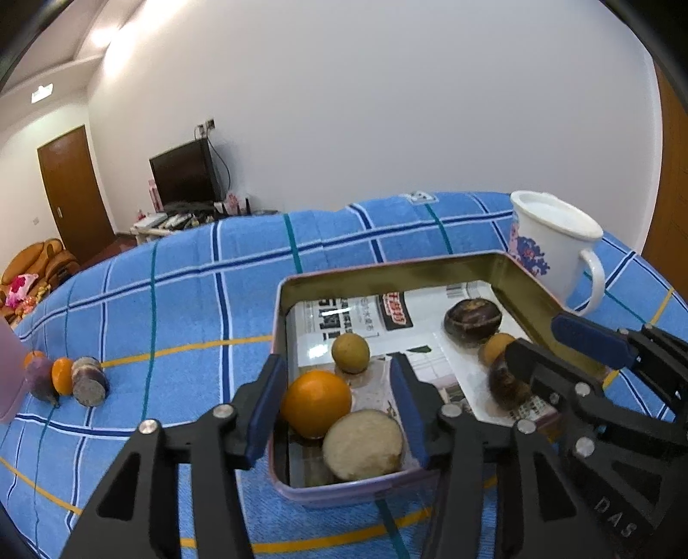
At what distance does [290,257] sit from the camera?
0.24 metres

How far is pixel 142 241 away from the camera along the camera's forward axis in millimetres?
1871

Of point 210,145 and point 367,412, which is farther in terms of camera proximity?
point 210,145

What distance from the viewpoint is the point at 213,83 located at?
1.10m

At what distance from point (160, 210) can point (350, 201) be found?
1755 mm

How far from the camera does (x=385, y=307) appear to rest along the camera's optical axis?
0.721 feet

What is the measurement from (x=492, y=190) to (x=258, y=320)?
1.10 metres

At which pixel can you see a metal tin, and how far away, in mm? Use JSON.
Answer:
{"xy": [387, 271], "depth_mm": 207}

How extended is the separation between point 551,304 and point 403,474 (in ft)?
0.54

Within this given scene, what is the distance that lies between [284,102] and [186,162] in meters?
0.81

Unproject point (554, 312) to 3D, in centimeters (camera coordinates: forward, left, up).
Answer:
(14.7, -16.3, -1.4)

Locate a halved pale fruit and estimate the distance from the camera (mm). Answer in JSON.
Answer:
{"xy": [363, 445], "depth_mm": 97}

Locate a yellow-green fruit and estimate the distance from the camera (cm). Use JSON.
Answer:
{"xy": [350, 352], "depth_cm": 16.7}

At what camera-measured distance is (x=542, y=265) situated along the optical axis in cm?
17.0

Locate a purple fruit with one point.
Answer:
(41, 378)

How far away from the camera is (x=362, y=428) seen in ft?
0.34

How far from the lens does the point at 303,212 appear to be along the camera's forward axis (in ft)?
0.89

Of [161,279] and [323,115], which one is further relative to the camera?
[323,115]

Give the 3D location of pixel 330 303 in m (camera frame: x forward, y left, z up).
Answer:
(0.218, 0.005, -0.008)

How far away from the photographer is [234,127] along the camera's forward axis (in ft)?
4.12

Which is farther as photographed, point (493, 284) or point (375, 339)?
point (493, 284)
